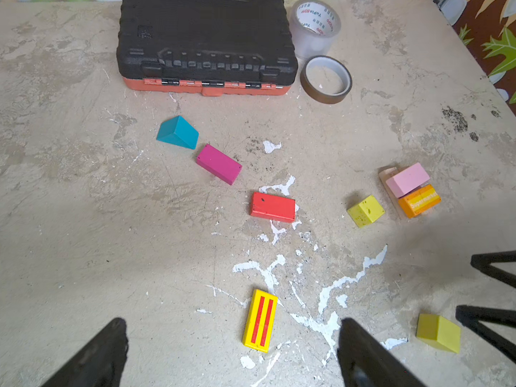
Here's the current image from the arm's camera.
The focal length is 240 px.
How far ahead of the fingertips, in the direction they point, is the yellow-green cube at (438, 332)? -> 5.0 in.
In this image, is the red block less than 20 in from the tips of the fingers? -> Yep.
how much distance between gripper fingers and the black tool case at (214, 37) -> 15.0 in.
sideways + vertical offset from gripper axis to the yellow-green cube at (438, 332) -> Right: 9.8 in / down: 7.0 in.
